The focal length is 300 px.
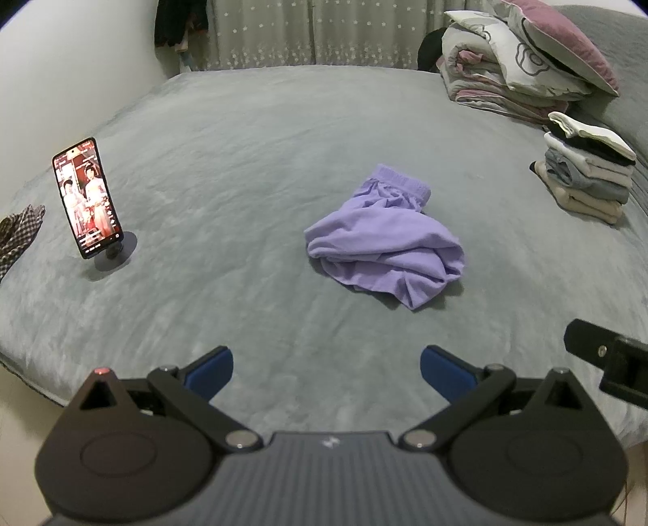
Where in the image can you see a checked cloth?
[18,233]

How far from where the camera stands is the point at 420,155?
0.580 m

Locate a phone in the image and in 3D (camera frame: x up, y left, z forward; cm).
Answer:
(87,198), at (11.4, 35.8, 32.2)

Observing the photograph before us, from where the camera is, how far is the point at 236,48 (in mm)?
2026

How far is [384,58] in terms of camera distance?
2.031m

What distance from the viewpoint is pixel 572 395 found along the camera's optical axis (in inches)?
2.73

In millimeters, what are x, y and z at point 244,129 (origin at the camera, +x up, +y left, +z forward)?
(385, 227, 695)

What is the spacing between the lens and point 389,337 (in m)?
0.305

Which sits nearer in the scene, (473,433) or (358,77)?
(473,433)

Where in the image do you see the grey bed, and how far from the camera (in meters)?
(243, 154), 0.588 meters

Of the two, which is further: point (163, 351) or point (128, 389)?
point (163, 351)

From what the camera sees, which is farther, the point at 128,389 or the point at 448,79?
the point at 448,79

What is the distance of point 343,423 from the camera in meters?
0.246

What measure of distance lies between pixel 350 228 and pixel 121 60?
263.9 centimetres

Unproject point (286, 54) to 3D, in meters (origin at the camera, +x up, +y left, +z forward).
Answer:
(1.951, 0.386, 2.082)

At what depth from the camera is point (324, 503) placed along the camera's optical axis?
0.042 metres

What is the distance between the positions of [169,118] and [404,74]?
1123 mm

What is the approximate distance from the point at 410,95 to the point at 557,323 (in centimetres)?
96.0

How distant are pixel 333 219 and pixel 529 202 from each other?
420mm

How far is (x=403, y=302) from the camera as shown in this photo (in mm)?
331
